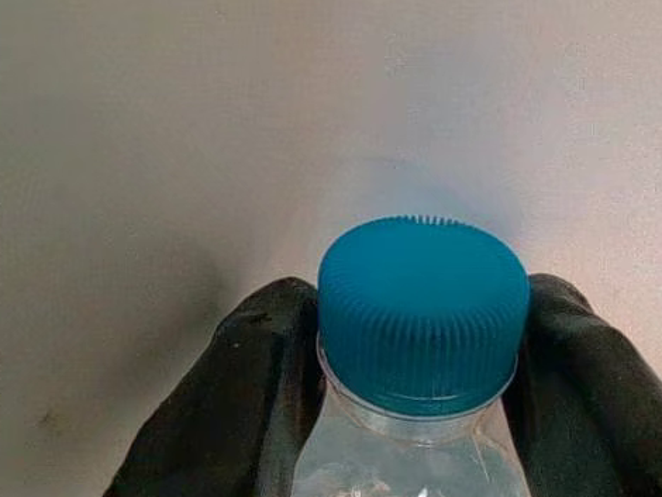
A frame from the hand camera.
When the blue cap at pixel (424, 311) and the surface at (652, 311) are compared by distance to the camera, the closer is the blue cap at pixel (424, 311).
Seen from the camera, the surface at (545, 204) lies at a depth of 102 millimeters.
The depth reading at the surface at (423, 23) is 86 millimeters.
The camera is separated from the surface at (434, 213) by 102 millimeters.
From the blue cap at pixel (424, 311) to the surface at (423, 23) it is 44 millimeters.
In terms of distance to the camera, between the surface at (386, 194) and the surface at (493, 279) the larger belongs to the surface at (386, 194).
